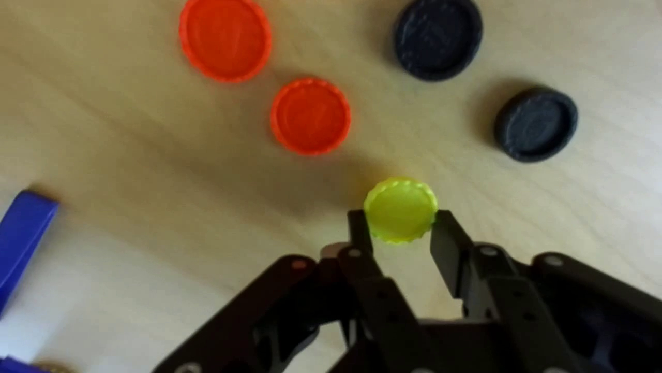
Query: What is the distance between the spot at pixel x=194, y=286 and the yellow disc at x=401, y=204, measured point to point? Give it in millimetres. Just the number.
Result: 121
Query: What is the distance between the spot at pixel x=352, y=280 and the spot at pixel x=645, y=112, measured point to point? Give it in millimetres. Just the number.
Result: 145
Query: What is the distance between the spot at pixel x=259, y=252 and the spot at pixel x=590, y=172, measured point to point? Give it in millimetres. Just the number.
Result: 160
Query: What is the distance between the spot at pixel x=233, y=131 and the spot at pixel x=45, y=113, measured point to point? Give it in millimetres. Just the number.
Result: 75
